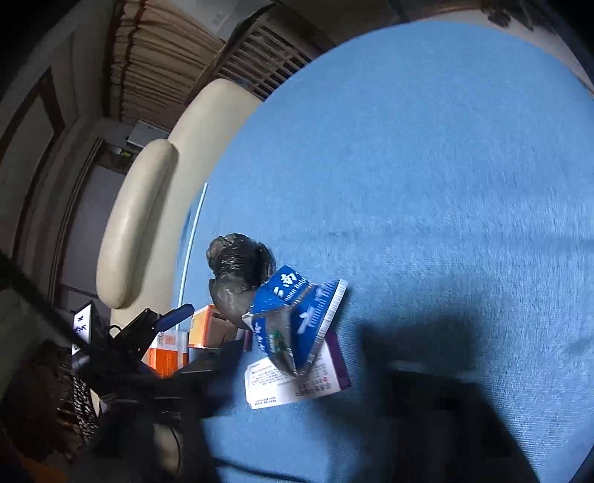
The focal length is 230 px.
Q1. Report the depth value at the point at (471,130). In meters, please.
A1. 0.107 meters.

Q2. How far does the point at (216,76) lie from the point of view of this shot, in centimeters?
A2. 147.6 centimeters.

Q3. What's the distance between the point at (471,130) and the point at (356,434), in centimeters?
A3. 22.3 centimeters.

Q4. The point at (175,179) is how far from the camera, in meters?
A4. 0.581 meters.

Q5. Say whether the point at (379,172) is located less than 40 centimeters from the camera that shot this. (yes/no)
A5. Yes.

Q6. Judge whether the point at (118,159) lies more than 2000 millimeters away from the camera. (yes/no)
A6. Yes.

